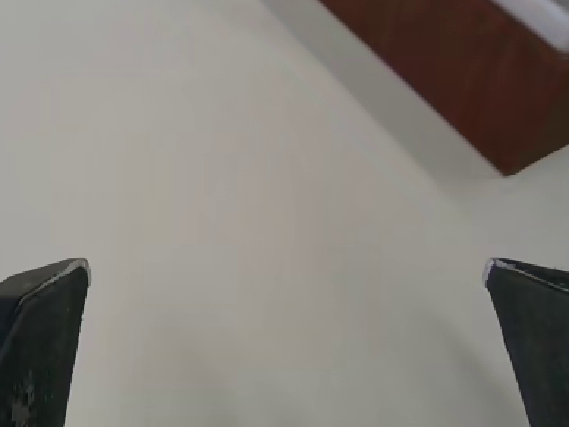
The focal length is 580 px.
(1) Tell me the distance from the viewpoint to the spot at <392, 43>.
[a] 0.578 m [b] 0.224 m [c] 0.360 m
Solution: b
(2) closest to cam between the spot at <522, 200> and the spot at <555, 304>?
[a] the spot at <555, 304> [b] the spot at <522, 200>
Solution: a
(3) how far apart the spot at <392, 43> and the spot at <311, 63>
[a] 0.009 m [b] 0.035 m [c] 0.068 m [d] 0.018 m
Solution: b
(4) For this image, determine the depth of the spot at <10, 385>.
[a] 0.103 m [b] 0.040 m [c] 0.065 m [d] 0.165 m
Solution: c
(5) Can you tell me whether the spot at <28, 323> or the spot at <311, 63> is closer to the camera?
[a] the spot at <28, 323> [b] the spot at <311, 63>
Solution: a
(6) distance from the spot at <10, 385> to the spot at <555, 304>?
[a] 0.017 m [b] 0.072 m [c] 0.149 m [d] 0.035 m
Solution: b
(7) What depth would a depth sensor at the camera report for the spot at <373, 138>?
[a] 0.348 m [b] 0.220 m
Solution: b
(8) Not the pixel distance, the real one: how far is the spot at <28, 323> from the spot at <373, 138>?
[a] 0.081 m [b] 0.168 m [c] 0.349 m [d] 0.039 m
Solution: b
